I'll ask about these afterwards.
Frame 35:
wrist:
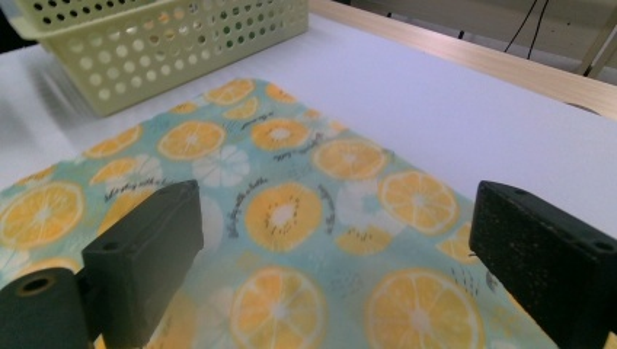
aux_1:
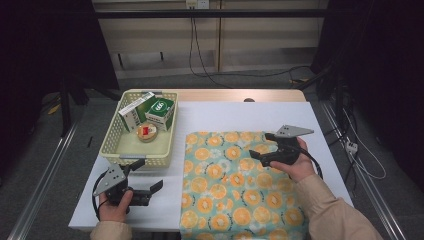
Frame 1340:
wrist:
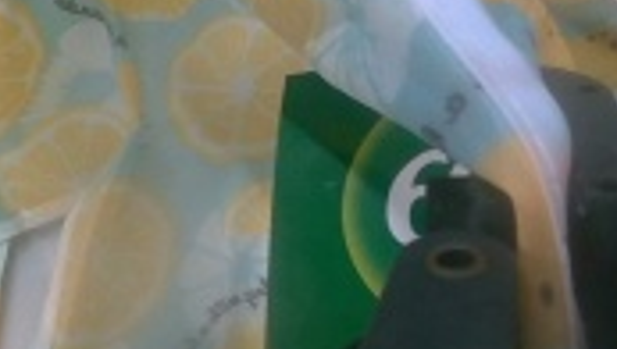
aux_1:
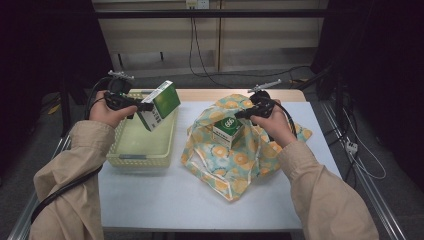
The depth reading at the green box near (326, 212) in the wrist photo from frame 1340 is 5.9 in.
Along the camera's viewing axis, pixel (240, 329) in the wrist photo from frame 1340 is 8.9 in out.
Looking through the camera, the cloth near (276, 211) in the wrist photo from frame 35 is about 7.8 in away.
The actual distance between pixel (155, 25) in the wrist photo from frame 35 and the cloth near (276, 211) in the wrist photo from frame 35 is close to 8.3 in.
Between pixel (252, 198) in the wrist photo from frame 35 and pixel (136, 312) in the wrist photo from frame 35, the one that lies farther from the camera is pixel (252, 198) in the wrist photo from frame 35.
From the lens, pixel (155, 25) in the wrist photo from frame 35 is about 11.0 in away.
